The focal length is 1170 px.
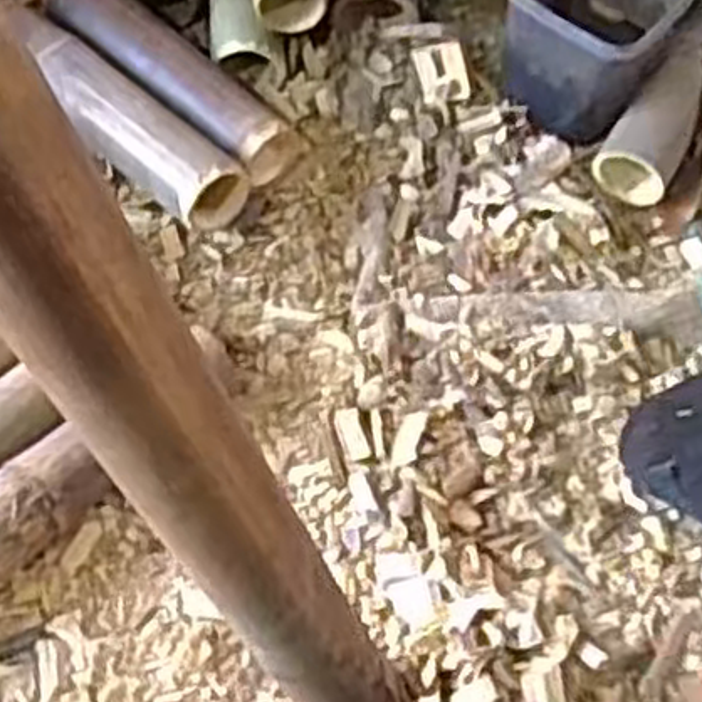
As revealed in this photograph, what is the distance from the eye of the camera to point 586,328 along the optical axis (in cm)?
81.2

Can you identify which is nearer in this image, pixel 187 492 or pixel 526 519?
pixel 187 492

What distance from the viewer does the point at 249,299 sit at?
826mm

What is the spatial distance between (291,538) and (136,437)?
97mm

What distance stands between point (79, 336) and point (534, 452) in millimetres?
505

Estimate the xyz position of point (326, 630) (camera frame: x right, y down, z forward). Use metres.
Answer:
(-0.010, 0.107, 0.470)

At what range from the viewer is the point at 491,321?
81.5 centimetres

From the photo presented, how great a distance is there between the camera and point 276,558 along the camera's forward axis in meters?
0.419

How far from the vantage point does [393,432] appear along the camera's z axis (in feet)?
2.525

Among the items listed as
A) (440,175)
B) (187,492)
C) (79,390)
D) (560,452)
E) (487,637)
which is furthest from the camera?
(440,175)

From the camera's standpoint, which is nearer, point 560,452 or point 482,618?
point 482,618

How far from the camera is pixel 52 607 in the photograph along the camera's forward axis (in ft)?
2.327

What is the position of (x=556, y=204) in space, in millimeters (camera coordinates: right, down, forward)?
(149, -108, 860)

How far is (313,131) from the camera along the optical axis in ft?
2.962

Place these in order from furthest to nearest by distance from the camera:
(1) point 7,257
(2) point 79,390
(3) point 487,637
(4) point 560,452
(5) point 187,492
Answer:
(4) point 560,452, (3) point 487,637, (5) point 187,492, (2) point 79,390, (1) point 7,257

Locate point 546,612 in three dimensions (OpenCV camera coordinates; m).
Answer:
(0.112, 0.150, 0.717)

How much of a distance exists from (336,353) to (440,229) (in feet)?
0.442

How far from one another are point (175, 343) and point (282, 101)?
598 mm

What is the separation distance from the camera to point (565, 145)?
884 mm

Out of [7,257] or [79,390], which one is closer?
[7,257]

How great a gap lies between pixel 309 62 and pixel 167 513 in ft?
2.017

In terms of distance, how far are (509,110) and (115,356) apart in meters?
0.644

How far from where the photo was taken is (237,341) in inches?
31.49
